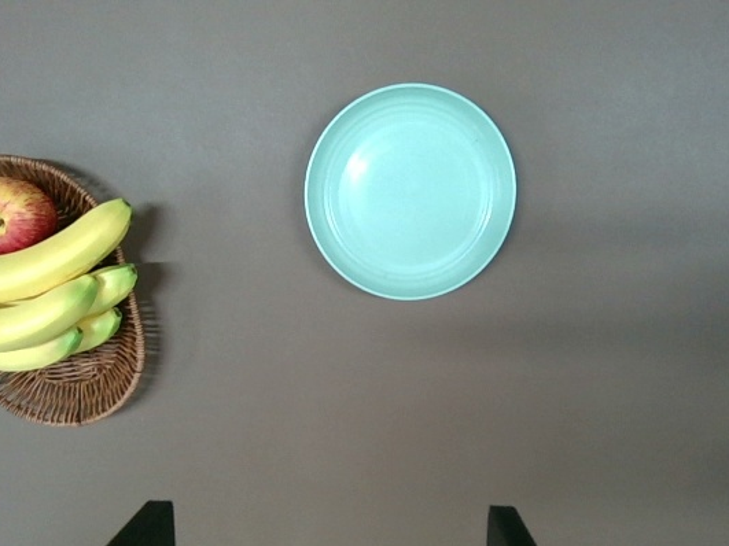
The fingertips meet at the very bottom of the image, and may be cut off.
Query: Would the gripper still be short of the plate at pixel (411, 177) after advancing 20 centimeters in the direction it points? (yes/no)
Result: Yes.
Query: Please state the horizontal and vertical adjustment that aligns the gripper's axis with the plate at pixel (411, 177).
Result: 5.4 centimeters right / 18.3 centimeters up.
